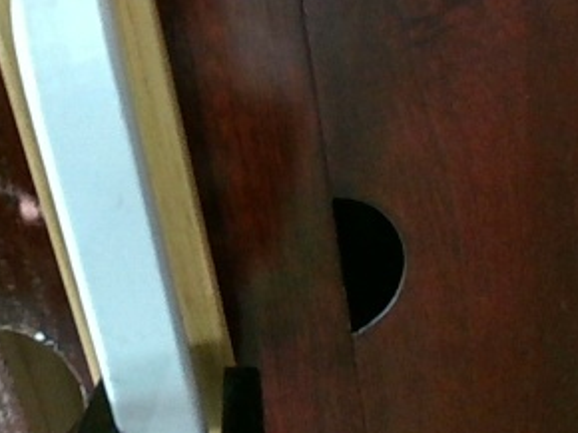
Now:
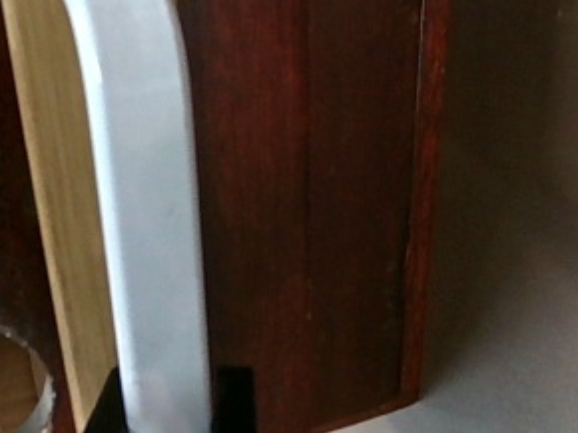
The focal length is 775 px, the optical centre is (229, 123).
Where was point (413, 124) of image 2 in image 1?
out of view
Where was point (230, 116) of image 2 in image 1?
[409, 241]
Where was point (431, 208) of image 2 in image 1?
out of view
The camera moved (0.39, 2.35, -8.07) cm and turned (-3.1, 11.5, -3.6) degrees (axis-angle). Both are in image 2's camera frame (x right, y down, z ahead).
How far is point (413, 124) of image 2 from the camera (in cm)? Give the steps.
Same point in image 1: out of view, so can't triangulate
Estimated depth: about 31.5 cm
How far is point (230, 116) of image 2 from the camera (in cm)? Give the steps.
Same point in image 1: (409, 241)
Lens distortion: small
Corrected for the turn = (409, 241) rotated by (3.1, -11.5, 3.6) degrees = (244, 202)
Parallax in y = 202 - 116 = 86 px
Pixels from centre = 202 - 123 = 79 px
Depth = (focal length * move down - pixels from centre * move ahead) / parallax = (775 * 2.35 - 79 * (-8.07)) / 86 = (1821.25 - (-637.53)) / 86 = 2458.78 / 86 = 28.6 cm
